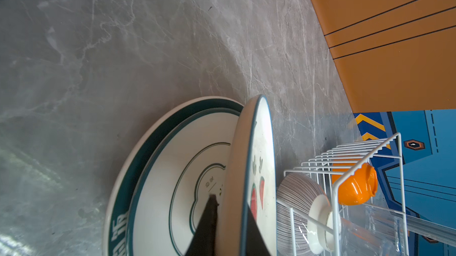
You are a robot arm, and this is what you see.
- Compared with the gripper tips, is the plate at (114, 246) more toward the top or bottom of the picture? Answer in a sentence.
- The plate at (114, 246) is nearer the bottom of the picture than the gripper tips.
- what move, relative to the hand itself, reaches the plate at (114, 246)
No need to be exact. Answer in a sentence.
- Shift 8 centimeters to the left, 4 centimeters down and 0 centimeters forward.
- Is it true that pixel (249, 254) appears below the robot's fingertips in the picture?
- Yes.
